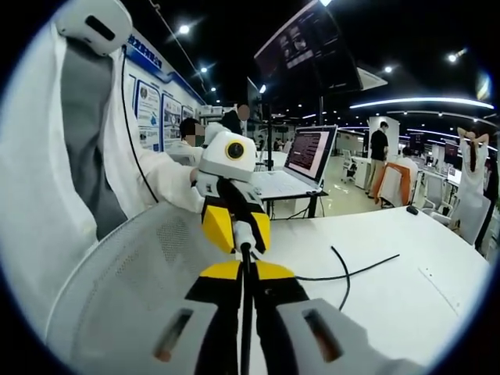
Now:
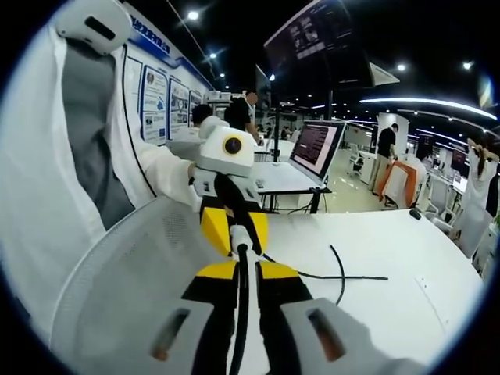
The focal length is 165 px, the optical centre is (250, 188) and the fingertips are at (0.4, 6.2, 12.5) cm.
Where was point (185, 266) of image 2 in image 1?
[186, 273]
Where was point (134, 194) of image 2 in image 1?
[128, 203]
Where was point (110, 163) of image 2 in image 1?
[102, 170]
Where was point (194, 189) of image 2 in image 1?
[196, 190]
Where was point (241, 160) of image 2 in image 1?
[242, 165]
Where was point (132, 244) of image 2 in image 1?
[132, 249]
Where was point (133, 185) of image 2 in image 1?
[127, 193]
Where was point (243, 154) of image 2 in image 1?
[245, 158]
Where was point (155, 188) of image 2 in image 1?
[156, 193]
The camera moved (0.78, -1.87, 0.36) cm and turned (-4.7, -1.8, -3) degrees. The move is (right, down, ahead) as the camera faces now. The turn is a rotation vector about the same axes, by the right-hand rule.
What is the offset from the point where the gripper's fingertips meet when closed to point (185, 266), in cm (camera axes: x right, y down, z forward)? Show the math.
In image 1: (186, 273)
Lens distortion: large, but it mostly cancels out here
With the camera's turn undone = (186, 273) rotated by (4.7, 1.8, 3) degrees = (190, 253)
Shift in y = 253 - 266 = -13 px
Pixels from centre = 253 - 188 = 65 px
Depth = (focal length · move down - pixels from centre · move ahead) / shift = (165 · (-1.87) - 65 · 0.36) / (-13) = (-308.55 - 23.4) / (-13) = -331.95 / (-13) = 25.5 cm
Right of the camera ≈ -11.6 cm
Down from the camera ≈ 14.1 cm
From the fingertips = (right, down, depth) - fingertips = (-11.6, 14.1, 25.5) - (0.4, 6.2, 12.5) = (-12.0, 7.9, 13.0) cm
Between the fingers? no
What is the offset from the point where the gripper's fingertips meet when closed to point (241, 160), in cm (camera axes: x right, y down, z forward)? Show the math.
In image 1: (242, 165)
Lens distortion: too large to triangulate
Depth by eye ≈ 22.6 cm
Right of the camera = (x - centre x) · depth / focal length = (241 - 250) · 22.6 / 165 = -1.2 cm
Down from the camera = (y - centre y) · depth / focal length = (160 - 188) · 22.6 / 165 = -3.8 cm
From the fingertips = (right, down, depth) - fingertips = (-1.2, -3.8, 22.6) - (0.4, 6.2, 12.5) = (-1.6, -10.0, 10.1) cm
Between the fingers? no
